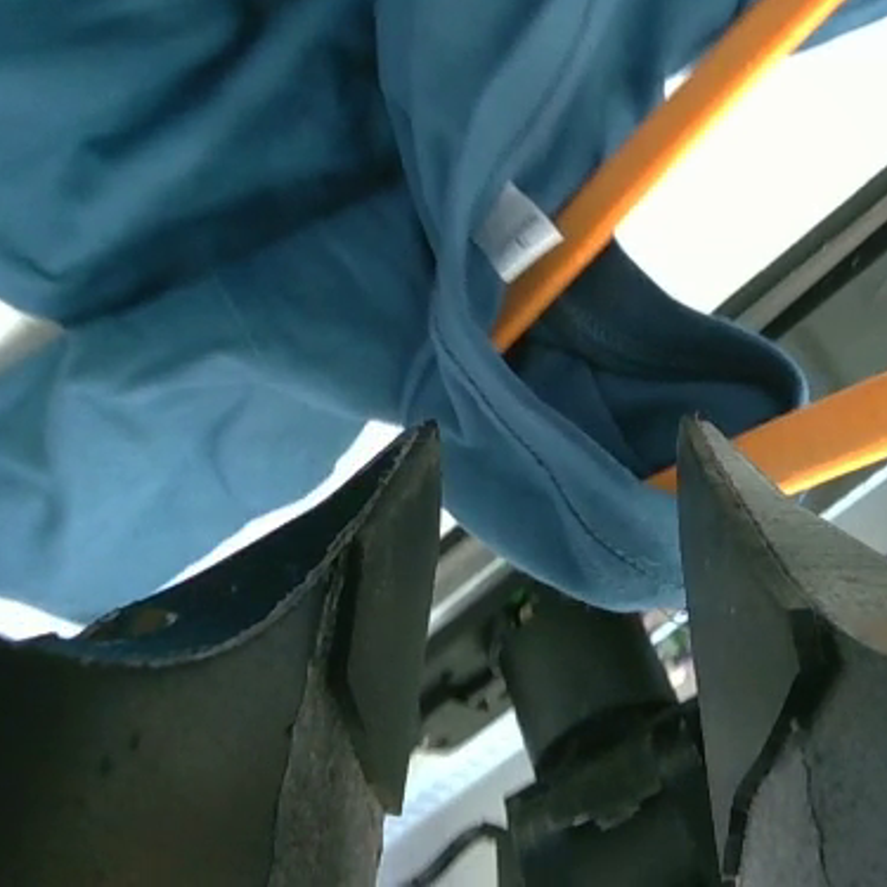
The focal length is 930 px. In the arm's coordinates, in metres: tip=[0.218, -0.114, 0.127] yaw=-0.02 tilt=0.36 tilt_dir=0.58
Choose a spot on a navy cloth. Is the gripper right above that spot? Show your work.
Navy cloth: pixel (188, 46)
Going straight down, the gripper lands at: (524, 363)
Offset right in the image ≈ -0.049 m
Offset up in the image ≈ 0.032 m
Image right, in the arm's axes = (cos(yaw), sin(yaw)) = (cos(-0.02), sin(-0.02)) = (1.000, -0.020)
Image up, in the arm's axes = (-sin(yaw), cos(yaw)) = (0.020, 1.000)
Move = offset right × image right + offset up × image up = -0.049 × (1.000, -0.020) + 0.032 × (0.020, 1.000) = (-0.048, 0.033) m
Target = tip + move = (0.218, -0.114) + (-0.048, 0.033) = (0.170, -0.081) m
Length of the move = √((-0.048)² + 0.033²) = 0.058 m
Lined up (within 0.02 m)? 0.058 ≥ 0.02, so no
